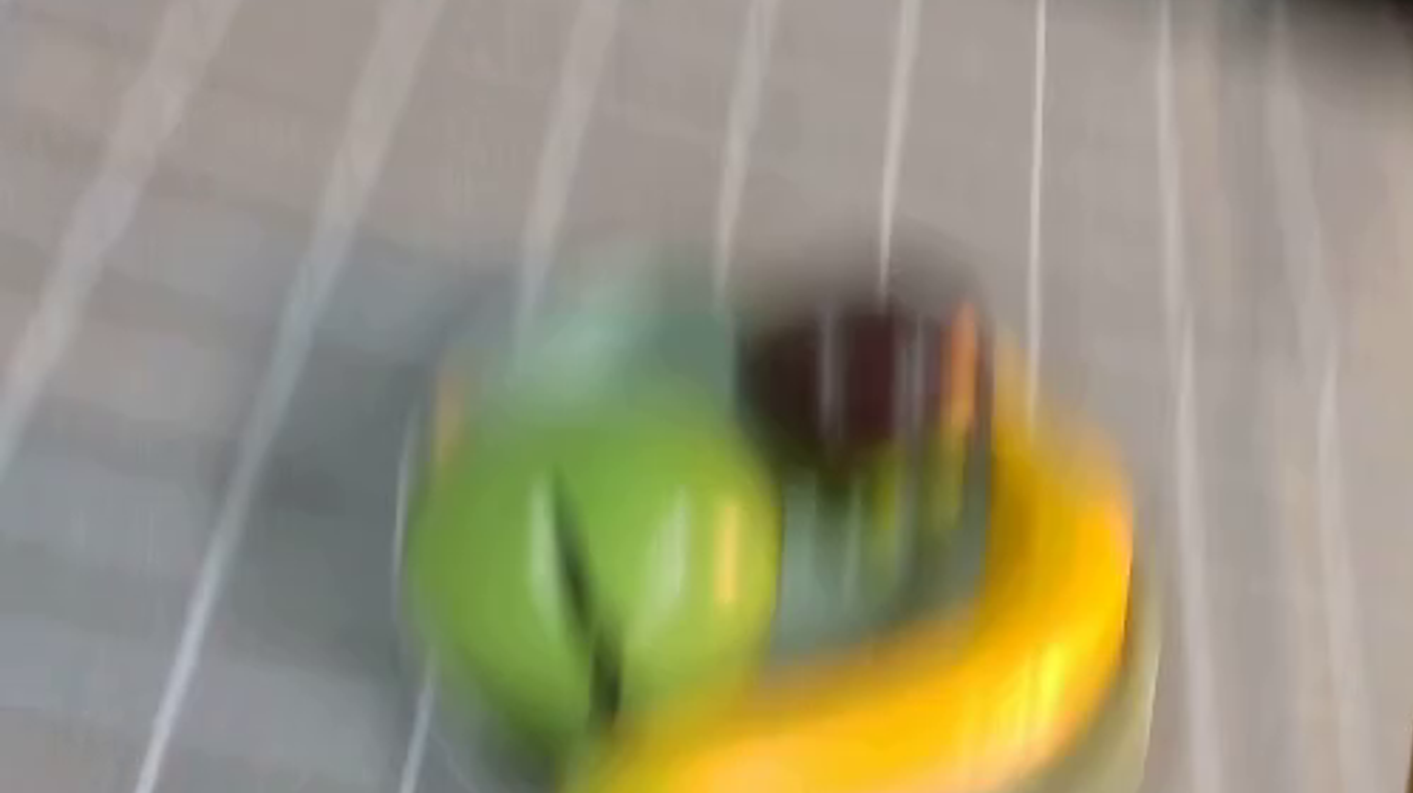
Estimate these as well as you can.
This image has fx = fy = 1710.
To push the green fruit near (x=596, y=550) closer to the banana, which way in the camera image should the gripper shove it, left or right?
right

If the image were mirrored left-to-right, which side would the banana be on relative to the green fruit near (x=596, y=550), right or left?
left

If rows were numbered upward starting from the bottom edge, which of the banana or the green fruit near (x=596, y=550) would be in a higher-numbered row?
the green fruit

